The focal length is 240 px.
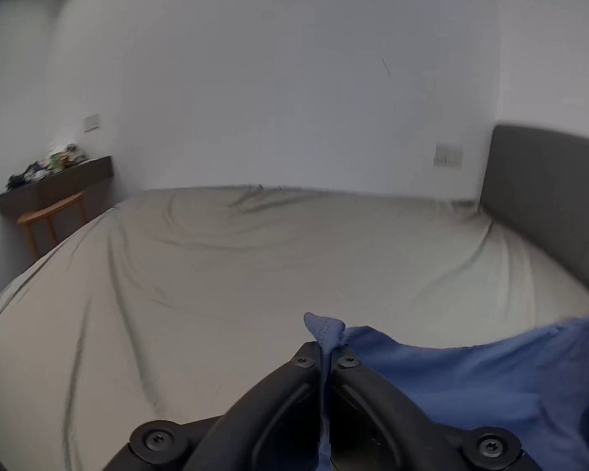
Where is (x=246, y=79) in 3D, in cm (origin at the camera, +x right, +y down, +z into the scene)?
(-25.7, -75.2, 99.5)

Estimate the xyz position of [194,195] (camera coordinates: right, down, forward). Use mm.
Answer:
(-516, -204, 1154)

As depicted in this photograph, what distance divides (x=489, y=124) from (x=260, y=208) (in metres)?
1.303

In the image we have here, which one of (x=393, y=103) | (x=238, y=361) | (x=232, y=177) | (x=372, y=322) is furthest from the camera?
(x=232, y=177)

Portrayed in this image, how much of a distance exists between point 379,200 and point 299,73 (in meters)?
0.752

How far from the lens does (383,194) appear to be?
1174mm

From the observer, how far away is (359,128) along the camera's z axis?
104.9cm

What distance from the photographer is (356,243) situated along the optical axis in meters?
0.719

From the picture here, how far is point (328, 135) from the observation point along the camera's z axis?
3.539 feet

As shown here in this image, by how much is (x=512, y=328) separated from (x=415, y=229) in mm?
547

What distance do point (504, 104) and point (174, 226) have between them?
5.500 ft

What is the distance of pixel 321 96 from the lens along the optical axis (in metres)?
1.002

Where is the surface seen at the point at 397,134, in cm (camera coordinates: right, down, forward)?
(49.8, -50.7, 103.5)

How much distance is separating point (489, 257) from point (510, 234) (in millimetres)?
374

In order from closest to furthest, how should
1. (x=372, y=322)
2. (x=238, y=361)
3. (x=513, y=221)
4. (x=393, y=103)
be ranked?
(x=238, y=361) < (x=372, y=322) < (x=513, y=221) < (x=393, y=103)

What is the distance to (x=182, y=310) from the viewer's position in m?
0.438

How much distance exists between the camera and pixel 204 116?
108.8 cm

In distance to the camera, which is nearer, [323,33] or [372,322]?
[372,322]

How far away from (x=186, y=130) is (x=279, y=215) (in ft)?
2.437

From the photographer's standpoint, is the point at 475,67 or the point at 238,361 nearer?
the point at 238,361

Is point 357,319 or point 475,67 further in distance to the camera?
point 475,67

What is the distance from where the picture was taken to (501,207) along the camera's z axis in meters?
0.860

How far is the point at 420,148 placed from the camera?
1046 mm
